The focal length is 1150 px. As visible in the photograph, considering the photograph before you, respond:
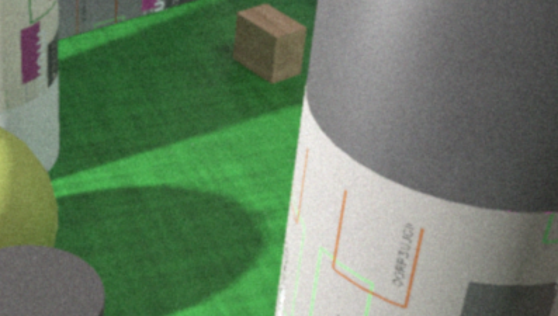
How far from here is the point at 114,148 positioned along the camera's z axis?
495mm

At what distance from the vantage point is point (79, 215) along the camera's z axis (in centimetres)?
45.3

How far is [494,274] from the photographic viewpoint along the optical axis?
0.23 m

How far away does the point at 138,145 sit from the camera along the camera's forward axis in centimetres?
49.8

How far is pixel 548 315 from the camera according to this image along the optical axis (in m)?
0.24

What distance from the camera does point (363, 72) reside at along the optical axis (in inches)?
8.78

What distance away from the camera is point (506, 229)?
0.23 m

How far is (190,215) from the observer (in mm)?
460
